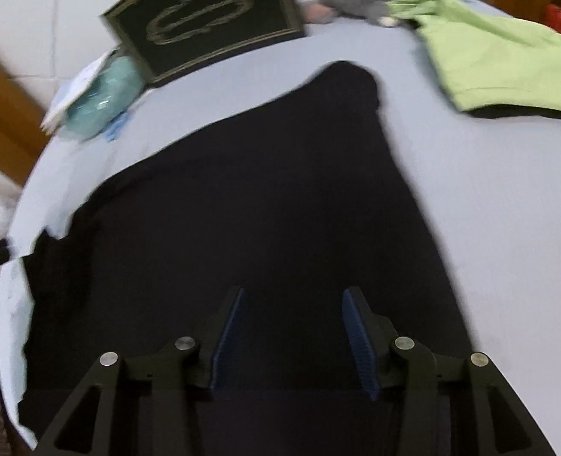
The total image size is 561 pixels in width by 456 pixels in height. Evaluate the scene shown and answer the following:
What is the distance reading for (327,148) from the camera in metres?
0.200

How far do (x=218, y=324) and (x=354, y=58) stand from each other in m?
0.318

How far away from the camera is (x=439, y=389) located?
6.0cm

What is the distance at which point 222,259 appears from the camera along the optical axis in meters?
0.192

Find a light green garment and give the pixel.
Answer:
(505,62)

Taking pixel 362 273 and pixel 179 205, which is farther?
pixel 179 205

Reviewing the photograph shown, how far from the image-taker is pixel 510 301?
0.413ft

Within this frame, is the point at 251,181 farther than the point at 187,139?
No

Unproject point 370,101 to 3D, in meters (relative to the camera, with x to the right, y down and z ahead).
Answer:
(0.079, -0.113, 0.206)

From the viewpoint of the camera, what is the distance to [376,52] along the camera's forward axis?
0.258m

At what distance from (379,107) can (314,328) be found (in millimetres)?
191

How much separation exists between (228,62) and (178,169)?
0.217 meters

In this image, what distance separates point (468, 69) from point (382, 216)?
0.179m

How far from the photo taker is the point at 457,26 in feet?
0.583

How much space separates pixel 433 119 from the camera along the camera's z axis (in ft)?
0.652

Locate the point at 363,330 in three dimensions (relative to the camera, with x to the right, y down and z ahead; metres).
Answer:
(0.030, 0.038, 0.088)

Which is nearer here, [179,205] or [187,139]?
[179,205]

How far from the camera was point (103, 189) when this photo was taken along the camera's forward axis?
27.9 centimetres
